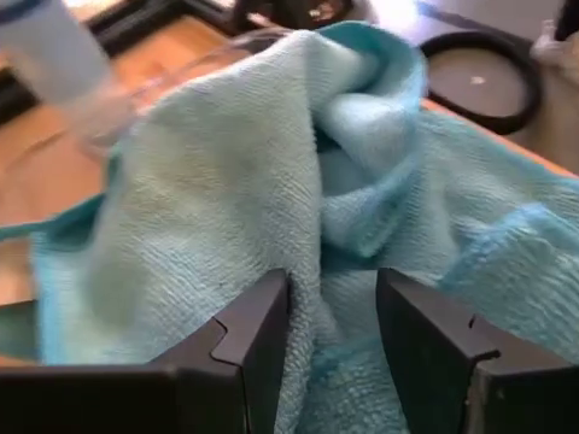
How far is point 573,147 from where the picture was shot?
1264 mm

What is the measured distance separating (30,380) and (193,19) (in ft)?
1.655

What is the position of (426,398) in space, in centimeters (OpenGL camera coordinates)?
(2.7, -3.5, -7.5)

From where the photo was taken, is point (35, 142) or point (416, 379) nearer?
point (416, 379)

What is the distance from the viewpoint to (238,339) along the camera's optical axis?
0.066 meters

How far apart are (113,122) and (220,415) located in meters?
0.329

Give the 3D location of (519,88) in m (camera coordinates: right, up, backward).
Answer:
(0.873, 0.488, -1.464)

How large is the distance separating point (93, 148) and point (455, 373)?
0.351 metres

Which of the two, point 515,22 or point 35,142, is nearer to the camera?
point 35,142

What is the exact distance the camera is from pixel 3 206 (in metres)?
0.347

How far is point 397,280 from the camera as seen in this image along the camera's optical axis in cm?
9.5

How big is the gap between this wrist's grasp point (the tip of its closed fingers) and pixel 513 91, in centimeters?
166.7

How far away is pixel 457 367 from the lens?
63mm

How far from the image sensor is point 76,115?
1.022 ft

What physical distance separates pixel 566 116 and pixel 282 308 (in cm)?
162.9

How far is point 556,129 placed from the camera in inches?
51.88

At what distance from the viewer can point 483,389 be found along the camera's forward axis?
0.056m

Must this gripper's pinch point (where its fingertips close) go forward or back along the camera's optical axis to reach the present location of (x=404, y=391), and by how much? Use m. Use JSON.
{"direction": "back", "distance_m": 0.023}

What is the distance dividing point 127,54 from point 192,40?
0.079m

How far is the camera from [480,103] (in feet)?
4.798

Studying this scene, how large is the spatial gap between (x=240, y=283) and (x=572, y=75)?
180.0 centimetres

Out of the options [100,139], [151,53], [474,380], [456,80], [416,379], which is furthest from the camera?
[456,80]

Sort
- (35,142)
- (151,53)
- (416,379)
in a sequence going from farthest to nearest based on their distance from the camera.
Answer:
(151,53) > (35,142) > (416,379)

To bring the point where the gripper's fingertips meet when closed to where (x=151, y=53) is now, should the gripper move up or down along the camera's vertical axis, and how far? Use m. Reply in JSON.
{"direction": "up", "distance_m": 0.202}

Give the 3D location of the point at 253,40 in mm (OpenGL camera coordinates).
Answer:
(-36, 180, -399)

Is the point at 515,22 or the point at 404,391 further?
the point at 515,22

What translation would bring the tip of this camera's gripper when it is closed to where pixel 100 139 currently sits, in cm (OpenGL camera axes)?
(-17.2, 8.5, -22.3)
